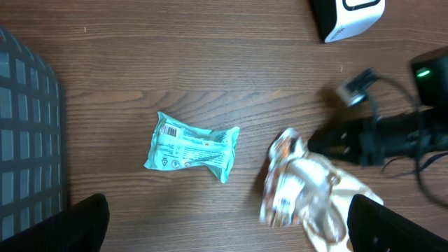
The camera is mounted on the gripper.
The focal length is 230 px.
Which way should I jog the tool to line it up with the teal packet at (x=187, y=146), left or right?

Left

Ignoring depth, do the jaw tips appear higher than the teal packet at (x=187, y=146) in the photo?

No

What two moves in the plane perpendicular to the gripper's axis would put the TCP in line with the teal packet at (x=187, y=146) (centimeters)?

5.4 centimeters to the left / 9.7 centimeters down

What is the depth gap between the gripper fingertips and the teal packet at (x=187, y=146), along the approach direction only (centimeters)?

21.0 centimeters

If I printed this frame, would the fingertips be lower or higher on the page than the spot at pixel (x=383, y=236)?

Higher

